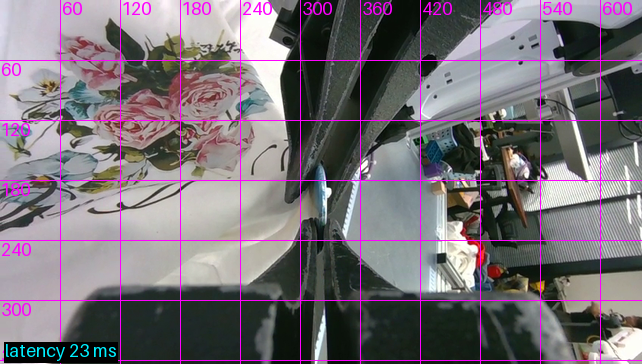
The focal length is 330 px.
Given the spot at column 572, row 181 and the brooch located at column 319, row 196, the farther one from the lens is the spot at column 572, row 181.
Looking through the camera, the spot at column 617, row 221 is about 142 inches away.
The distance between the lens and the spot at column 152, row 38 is 13 inches.
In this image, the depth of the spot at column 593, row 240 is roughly 143 inches.
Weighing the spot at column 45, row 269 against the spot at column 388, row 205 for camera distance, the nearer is the spot at column 45, row 269.
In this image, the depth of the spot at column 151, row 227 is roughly 10 inches.
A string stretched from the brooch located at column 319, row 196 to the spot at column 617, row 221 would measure 188 inches.
